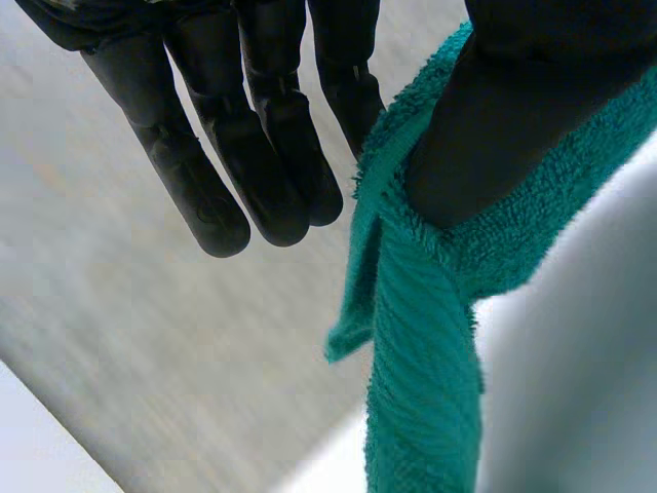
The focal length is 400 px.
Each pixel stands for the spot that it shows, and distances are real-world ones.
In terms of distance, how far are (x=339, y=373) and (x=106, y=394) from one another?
0.35 m

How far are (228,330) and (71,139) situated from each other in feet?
1.26

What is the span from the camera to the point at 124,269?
0.61 meters

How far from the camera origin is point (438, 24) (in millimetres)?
684

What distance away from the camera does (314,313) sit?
0.63 metres

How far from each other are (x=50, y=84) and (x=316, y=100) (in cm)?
41.8

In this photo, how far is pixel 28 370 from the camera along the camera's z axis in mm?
592

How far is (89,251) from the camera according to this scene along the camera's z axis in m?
0.61

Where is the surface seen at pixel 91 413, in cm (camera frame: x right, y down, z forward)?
(-35.3, 24.3, 59.4)

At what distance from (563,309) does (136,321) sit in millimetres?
600

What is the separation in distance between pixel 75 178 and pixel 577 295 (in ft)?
2.42

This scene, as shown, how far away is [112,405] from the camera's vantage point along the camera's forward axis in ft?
1.96

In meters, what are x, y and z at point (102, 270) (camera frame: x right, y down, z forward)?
(-0.347, 0.032, 0.611)

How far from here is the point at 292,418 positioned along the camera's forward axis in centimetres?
61.6

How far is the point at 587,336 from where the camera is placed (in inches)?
17.51

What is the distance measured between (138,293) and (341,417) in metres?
0.37

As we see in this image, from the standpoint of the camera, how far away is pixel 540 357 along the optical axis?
18.49 inches

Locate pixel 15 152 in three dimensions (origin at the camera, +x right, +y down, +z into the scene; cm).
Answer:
(-48.2, -15.0, 61.4)
